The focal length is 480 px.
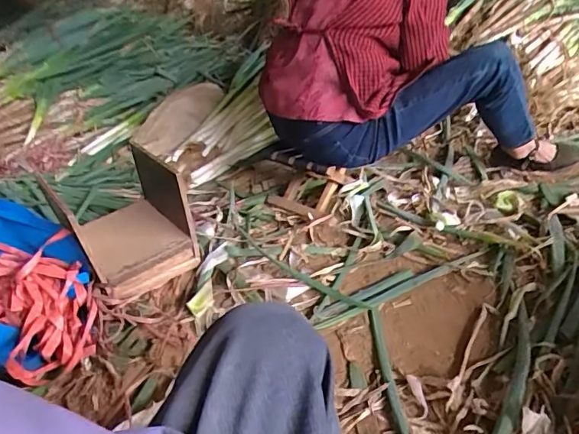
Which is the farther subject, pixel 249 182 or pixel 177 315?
pixel 249 182

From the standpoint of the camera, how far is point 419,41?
1.143 meters

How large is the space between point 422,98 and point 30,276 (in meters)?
0.937

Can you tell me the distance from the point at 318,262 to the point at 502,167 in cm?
66.1

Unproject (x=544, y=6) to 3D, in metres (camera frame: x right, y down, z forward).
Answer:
(0.956, -0.788, 1.785)

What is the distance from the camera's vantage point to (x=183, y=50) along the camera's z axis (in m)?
2.138

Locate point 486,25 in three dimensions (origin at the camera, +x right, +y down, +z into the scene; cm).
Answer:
(73.7, -71.6, 178.2)

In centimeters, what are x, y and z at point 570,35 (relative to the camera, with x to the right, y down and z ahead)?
(103.1, -66.7, 175.3)

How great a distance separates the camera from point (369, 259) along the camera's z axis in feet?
3.748

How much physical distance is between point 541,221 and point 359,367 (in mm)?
617

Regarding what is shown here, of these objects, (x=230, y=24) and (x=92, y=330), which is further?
(x=230, y=24)

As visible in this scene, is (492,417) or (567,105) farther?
(567,105)

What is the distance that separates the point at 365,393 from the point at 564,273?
20.27 inches

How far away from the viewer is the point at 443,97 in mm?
1087

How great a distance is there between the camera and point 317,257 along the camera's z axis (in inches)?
46.70

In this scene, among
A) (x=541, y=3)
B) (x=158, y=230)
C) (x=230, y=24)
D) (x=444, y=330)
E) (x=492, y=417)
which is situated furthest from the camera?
(x=230, y=24)

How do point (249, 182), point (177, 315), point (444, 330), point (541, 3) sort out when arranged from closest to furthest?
point (444, 330) → point (177, 315) → point (249, 182) → point (541, 3)

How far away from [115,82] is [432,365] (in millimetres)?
1745

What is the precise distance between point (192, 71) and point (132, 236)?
3.562ft

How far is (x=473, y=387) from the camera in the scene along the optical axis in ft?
2.680

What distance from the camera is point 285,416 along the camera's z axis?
0.361 m

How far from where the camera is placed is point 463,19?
1.897 m

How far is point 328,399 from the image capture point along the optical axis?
40.7cm
